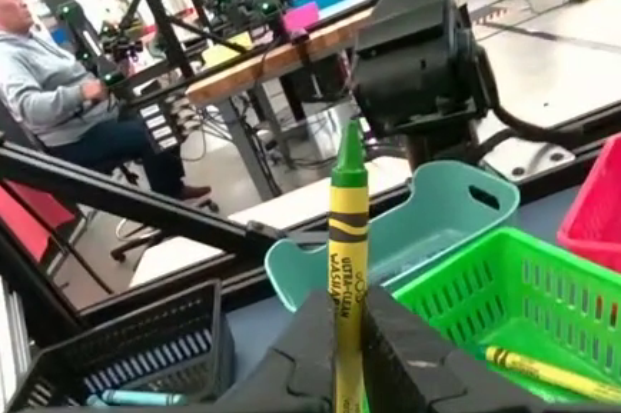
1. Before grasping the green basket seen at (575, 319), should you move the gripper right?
yes
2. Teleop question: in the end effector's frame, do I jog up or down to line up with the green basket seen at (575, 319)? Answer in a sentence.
In gripper coordinates, the vertical direction toward the green basket seen at (575, 319) is down.
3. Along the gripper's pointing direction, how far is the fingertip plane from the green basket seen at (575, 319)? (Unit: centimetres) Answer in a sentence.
The axial distance from the jaws to the green basket seen at (575, 319) is 10.3 cm.
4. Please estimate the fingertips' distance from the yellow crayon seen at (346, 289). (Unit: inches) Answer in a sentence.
Right now, the yellow crayon seen at (346, 289) is 0.6 in from the gripper tips.
